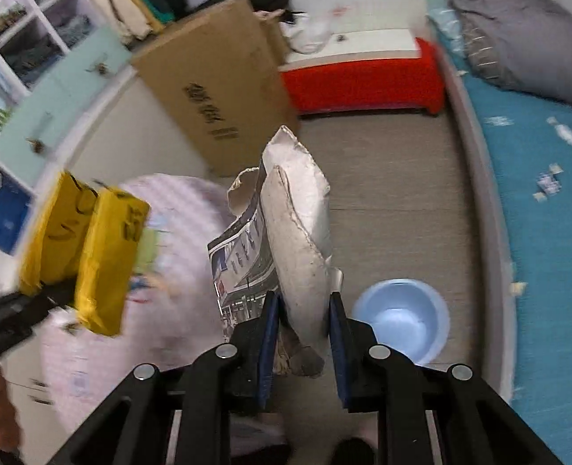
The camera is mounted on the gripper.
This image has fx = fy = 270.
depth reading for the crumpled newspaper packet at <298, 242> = 3.9 in
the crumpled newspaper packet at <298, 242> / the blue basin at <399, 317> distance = 33.8 in
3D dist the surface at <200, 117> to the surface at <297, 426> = 51.5 in
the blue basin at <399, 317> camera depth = 32.3 in
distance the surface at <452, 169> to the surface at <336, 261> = 26.7 in
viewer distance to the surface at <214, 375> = 2.6 in
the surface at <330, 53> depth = 43.5 in
